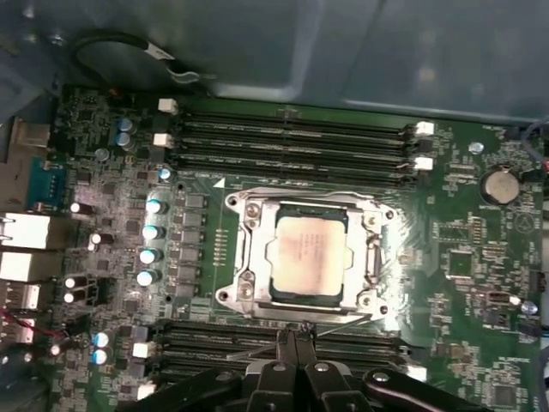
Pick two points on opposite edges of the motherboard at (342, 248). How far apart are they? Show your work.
Actual size: about 29.0 cm
Opposite edges: (63, 249), (540, 248)
Apparent size = sqrt((540 - 63)^2 + (249 - 248)^2) = 477 px
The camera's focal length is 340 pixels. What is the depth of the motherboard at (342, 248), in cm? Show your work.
Depth = focal length * actual size / apparent size = 340 * 29.0 / 477 = 20.7 cm
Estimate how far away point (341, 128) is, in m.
0.207
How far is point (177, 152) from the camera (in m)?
0.200
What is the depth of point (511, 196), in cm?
20.3
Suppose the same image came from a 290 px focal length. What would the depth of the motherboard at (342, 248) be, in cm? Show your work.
Depth = focal length * actual size / apparent size = 290 * 29.0 / 477 = 17.6 cm
